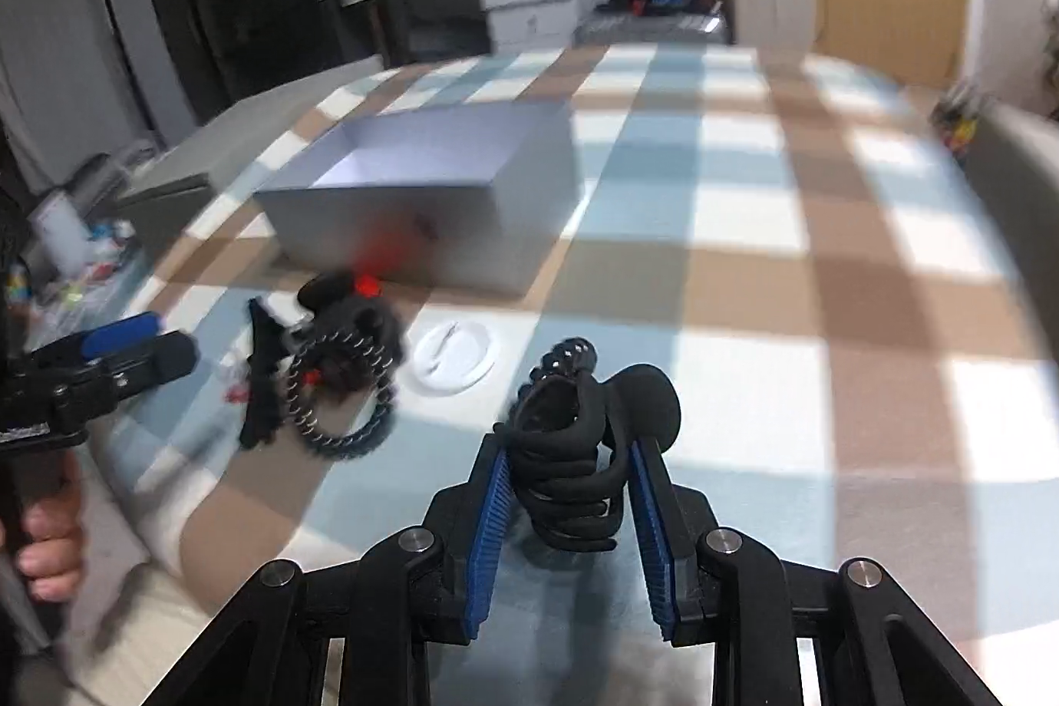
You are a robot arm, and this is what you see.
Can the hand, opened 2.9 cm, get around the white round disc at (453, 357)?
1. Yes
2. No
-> 2. No
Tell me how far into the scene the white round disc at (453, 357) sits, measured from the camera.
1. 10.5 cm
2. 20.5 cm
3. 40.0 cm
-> 2. 20.5 cm
